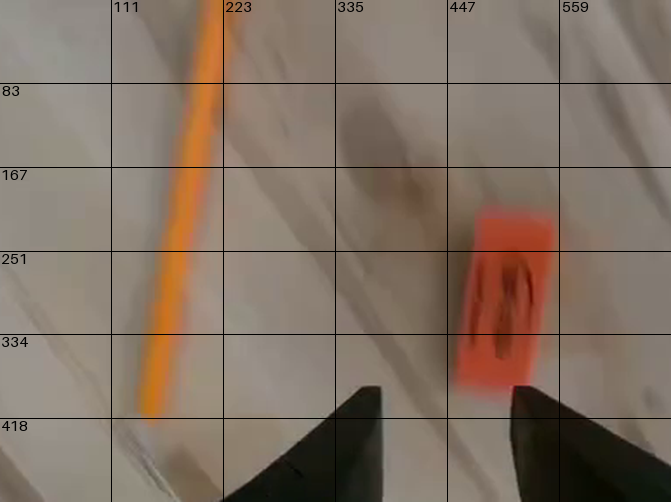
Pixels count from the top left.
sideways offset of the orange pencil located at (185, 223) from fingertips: 7 centimeters left.
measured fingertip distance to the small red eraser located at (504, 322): 4 centimeters.
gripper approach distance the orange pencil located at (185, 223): 5 centimeters.
